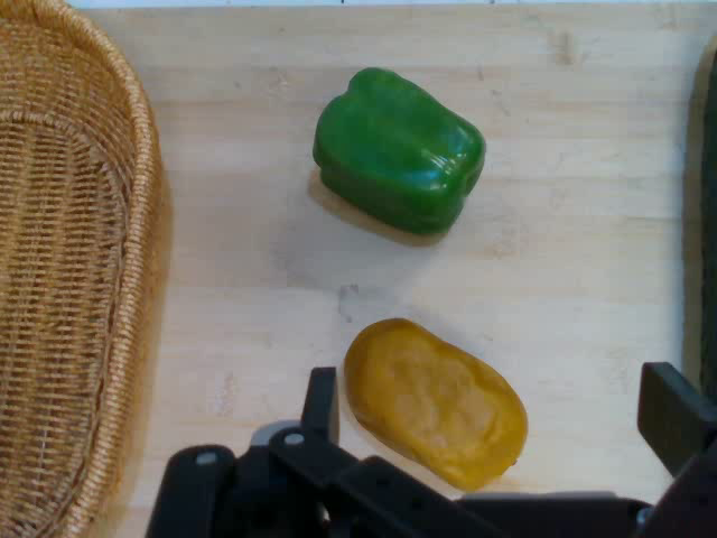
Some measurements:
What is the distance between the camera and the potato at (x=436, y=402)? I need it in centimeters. 30.8 centimeters
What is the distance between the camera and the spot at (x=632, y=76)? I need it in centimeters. 40.6 centimeters
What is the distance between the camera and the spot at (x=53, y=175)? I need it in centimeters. 41.7 centimeters
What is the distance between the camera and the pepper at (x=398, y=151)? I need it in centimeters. 34.0 centimeters
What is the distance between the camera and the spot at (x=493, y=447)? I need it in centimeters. 30.0 centimeters
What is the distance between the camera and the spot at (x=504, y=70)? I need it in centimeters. 41.7 centimeters
